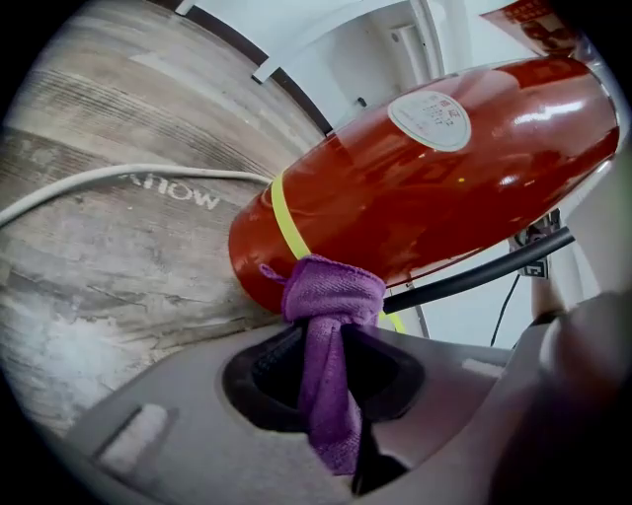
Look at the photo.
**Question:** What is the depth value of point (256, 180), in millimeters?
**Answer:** ~165 mm

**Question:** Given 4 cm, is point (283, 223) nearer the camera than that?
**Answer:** nope

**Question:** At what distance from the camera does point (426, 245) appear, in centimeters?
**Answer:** ~7 cm

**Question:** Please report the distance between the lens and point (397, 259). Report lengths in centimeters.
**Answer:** ~8 cm

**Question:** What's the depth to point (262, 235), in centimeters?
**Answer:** ~10 cm

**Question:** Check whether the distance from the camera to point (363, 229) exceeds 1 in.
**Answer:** yep

